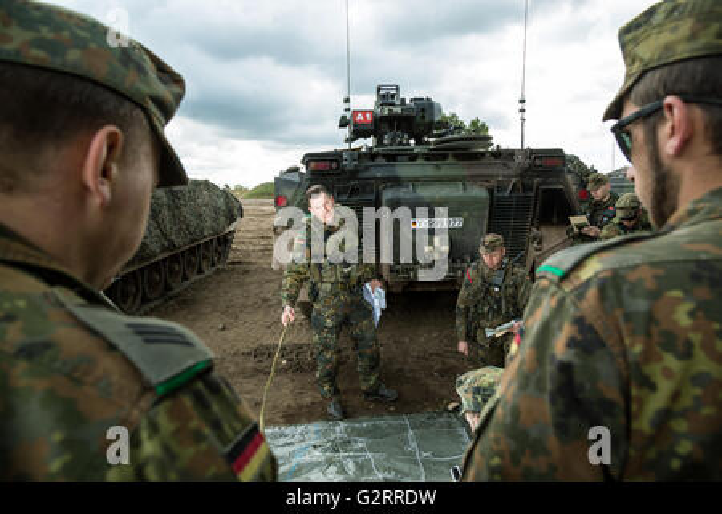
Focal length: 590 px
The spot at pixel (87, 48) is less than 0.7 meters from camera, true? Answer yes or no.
No
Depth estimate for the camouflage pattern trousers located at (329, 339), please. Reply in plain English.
Looking through the camera, the camouflage pattern trousers located at (329, 339) are about 4.77 meters away.
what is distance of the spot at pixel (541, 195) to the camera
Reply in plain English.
The spot at pixel (541, 195) is at a depth of 6.18 meters.
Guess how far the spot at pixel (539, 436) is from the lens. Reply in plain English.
The camera's distance to the spot at pixel (539, 436) comes out to 1.85 meters.
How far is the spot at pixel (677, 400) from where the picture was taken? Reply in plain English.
The spot at pixel (677, 400) lies at roughly 1.81 meters from the camera.
